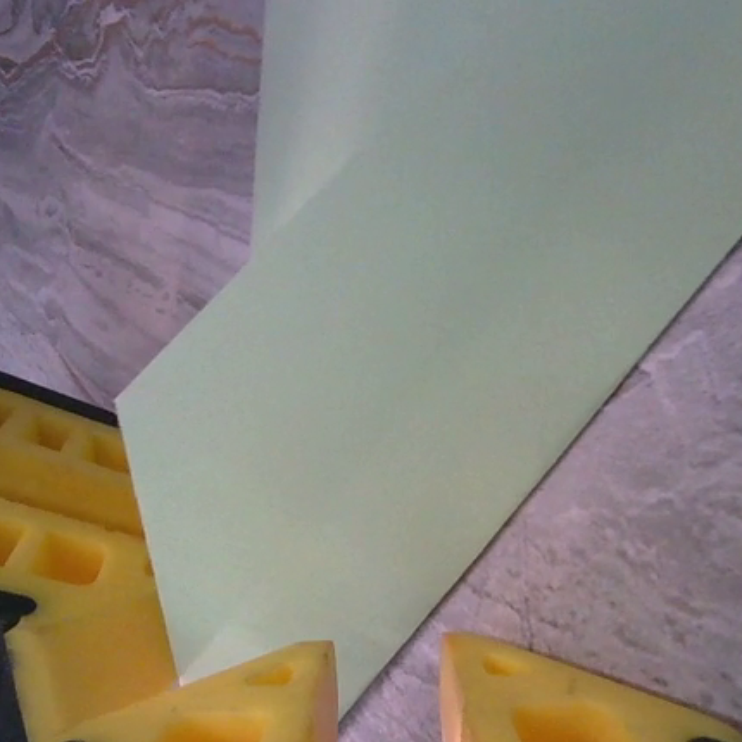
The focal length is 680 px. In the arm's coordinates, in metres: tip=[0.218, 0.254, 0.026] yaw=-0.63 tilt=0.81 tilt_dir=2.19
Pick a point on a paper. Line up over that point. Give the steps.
Paper: pixel (518, 259)
Where the gripper would land: (441, 639)
Offset right in the picture ≈ 0.014 m
Offset up in the picture ≈ 0.054 m
Picture right, in the arm's axes = (cos(yaw), sin(yaw)) = (cos(-0.63), sin(-0.63)) = (0.808, -0.589)
Picture up, in the arm's axes = (-sin(yaw), cos(yaw)) = (0.589, 0.808)
Move = offset right * picture right + offset up * picture up = 0.014 * (0.808, -0.589) + 0.054 * (0.589, 0.808) = (0.043, 0.035) m
Target = tip + move = (0.218, 0.254) + (0.043, 0.035) = (0.261, 0.289) m
Distance to move = sqrt(0.043^2 + 0.035^2) = 0.055 m
Lined up already (within 0.02 m)? 0.055 >= 0.02, so no
